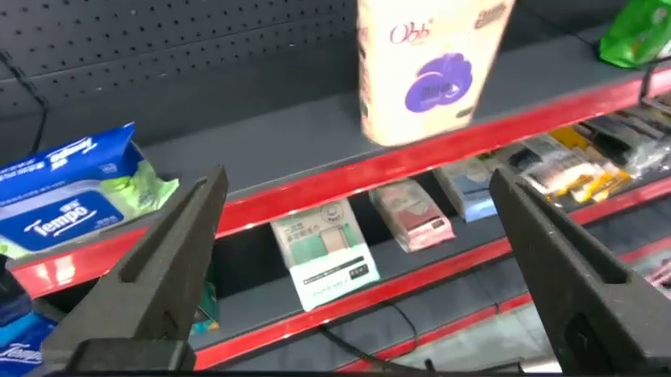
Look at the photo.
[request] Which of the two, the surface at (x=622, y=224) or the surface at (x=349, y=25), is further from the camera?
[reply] Comparing the surface at (x=622, y=224) with the surface at (x=349, y=25), the object at greater depth is the surface at (x=622, y=224).
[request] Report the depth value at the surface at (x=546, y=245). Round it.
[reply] The surface at (x=546, y=245) lies at roughly 9 cm from the camera.
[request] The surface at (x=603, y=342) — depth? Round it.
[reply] Measured from the camera, the surface at (x=603, y=342) is 7 cm away.
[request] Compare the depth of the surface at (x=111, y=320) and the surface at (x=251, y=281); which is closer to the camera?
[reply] Comparing the surface at (x=111, y=320) with the surface at (x=251, y=281), the nearer to the camera is the surface at (x=111, y=320).
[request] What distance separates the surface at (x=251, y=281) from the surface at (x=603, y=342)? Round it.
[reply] The estimated distance from the surface at (x=603, y=342) to the surface at (x=251, y=281) is 78 cm.
